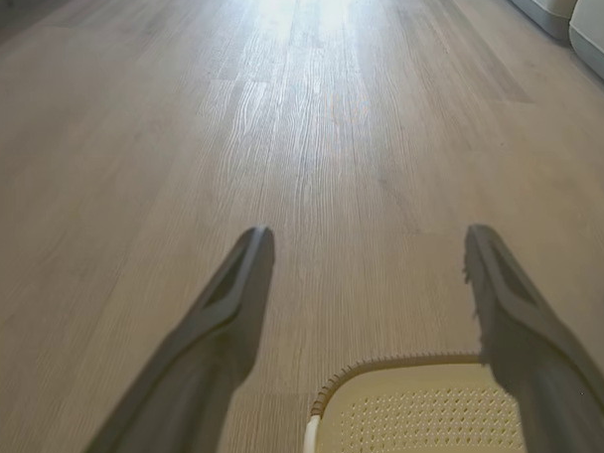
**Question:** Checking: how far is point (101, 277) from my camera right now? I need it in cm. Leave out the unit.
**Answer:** 78.8

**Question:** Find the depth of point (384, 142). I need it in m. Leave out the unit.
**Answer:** 1.102

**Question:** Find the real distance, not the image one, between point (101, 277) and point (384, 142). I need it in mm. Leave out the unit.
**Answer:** 633

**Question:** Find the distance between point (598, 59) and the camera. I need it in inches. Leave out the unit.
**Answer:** 54.2

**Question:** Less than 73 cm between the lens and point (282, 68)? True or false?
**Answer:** false

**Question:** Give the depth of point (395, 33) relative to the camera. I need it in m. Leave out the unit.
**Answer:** 1.716

